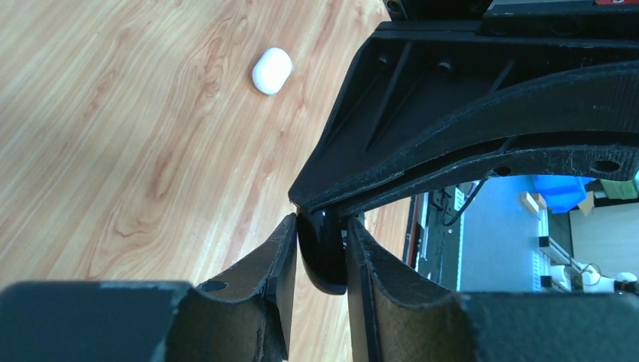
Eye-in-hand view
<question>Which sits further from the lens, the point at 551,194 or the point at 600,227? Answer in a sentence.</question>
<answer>Of the point at 600,227 and the point at 551,194, the one sitting further away is the point at 600,227.</answer>
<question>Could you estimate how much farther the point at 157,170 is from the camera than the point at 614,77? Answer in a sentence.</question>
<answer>Compared with the point at 614,77, the point at 157,170 is farther from the lens by 9.2 inches.</answer>
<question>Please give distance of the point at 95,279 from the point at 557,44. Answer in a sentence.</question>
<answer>The straight-line distance between the point at 95,279 and the point at 557,44 is 13.1 inches.</answer>
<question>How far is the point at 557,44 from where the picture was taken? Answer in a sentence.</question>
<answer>The camera's distance to the point at 557,44 comes out to 3.5 inches.</answer>
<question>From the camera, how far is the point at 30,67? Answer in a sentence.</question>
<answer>The point at 30,67 is at a depth of 10.5 inches.</answer>
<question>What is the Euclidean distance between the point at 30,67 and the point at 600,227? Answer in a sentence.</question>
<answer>The real-world distance between the point at 30,67 and the point at 600,227 is approximately 172.9 inches.</answer>
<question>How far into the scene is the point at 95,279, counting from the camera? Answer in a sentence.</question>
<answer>Judging by eye, the point at 95,279 is 10.5 inches from the camera.</answer>
